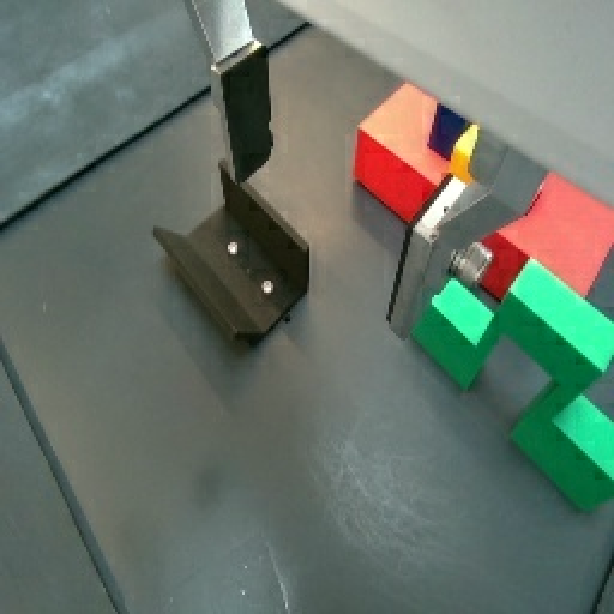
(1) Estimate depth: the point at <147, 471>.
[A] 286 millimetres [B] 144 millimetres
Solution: A
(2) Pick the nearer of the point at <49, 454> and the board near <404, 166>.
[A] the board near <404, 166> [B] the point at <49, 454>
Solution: B
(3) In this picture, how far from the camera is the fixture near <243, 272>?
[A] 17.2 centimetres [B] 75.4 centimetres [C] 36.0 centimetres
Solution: C
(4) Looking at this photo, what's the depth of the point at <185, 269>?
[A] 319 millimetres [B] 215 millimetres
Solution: A
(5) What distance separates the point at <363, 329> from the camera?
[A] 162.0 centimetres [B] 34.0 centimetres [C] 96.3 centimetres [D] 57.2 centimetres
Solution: B
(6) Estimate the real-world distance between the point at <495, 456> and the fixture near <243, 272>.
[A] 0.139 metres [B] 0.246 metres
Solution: B
